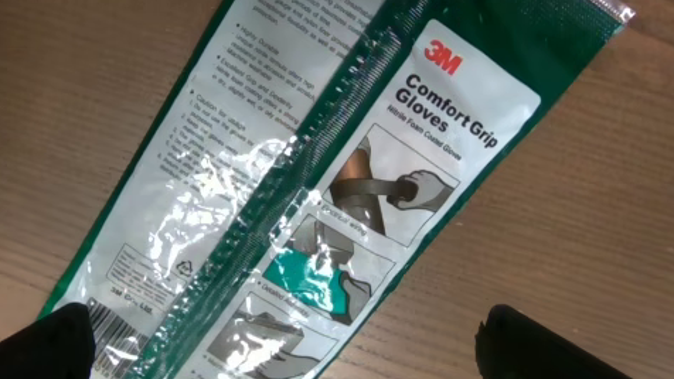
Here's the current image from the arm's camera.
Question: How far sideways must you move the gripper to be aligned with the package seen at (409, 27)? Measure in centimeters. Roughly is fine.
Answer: Right by 5 cm

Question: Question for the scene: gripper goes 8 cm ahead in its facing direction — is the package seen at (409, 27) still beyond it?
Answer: Yes

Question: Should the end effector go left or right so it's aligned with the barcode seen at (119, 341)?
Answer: Left

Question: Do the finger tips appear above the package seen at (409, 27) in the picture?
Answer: No

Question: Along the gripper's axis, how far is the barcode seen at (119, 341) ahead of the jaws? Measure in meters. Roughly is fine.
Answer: About 0.09 m

